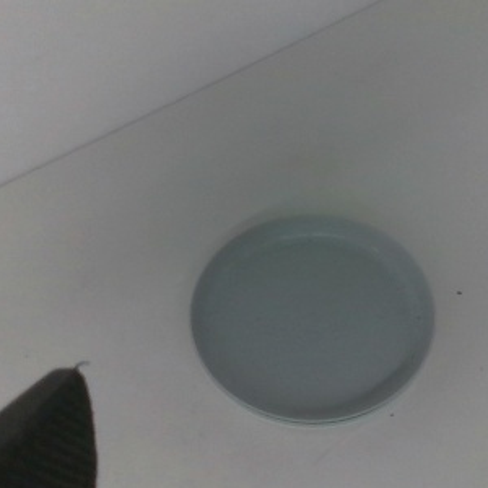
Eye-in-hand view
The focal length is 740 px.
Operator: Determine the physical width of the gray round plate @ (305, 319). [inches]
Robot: 7.5 inches or so.
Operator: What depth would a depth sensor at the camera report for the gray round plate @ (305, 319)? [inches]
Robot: It's 23.2 inches away.
